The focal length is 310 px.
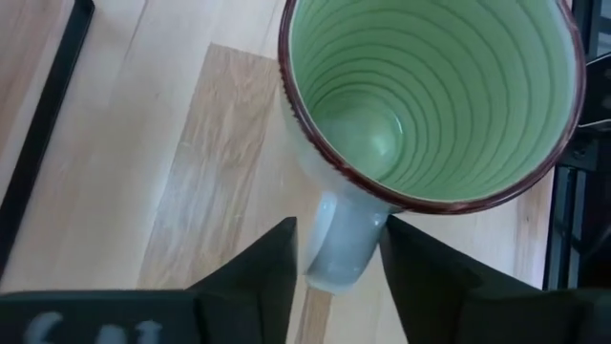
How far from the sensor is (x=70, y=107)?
174 mm

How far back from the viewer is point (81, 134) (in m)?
0.173

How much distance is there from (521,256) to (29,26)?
1.070 feet

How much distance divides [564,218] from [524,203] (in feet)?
0.095

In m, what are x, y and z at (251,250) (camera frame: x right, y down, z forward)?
(-0.014, 0.019, 0.077)

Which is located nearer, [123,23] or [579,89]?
[579,89]

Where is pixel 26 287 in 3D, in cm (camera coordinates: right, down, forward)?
(-14.6, 5.8, 15.9)

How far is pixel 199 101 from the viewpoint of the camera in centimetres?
18.3

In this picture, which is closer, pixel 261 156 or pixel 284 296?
pixel 284 296

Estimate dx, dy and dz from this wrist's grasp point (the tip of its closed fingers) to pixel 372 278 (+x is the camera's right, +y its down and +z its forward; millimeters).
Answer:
(27, 41, 71)

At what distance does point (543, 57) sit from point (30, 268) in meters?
0.239

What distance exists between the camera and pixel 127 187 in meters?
0.172

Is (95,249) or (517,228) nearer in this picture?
(95,249)

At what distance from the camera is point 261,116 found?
186mm

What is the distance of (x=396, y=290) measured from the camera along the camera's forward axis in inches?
3.55

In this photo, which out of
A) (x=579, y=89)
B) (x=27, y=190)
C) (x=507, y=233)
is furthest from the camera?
(x=507, y=233)

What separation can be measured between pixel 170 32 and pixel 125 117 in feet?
0.193

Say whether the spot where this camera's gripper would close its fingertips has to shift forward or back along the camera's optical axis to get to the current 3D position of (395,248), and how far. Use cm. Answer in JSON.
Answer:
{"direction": "back", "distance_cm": 2.0}

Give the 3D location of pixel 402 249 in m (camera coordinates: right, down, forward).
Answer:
(0.026, 0.021, 0.085)

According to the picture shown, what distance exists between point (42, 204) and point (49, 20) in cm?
10.8

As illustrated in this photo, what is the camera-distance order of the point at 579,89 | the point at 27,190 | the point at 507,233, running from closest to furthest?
the point at 579,89, the point at 27,190, the point at 507,233

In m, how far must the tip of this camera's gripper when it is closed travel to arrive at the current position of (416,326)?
0.041

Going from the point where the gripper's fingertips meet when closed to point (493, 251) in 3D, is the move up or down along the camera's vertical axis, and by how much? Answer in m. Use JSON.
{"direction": "down", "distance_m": 0.029}

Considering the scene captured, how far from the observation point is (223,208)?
6.93 inches

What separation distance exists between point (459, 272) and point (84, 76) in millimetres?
212

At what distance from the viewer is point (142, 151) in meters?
0.175

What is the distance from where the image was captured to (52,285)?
16.0 cm
